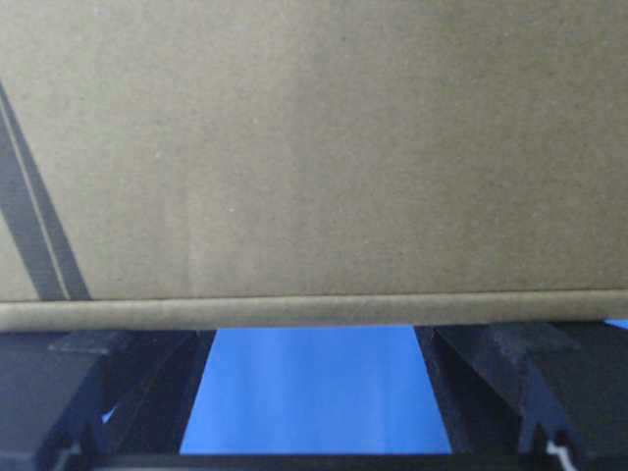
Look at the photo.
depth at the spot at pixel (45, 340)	9 cm
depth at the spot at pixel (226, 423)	44 cm
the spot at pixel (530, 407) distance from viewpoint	9 cm
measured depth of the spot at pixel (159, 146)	9 cm
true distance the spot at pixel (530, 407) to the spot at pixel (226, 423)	37 cm
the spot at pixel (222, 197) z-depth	9 cm
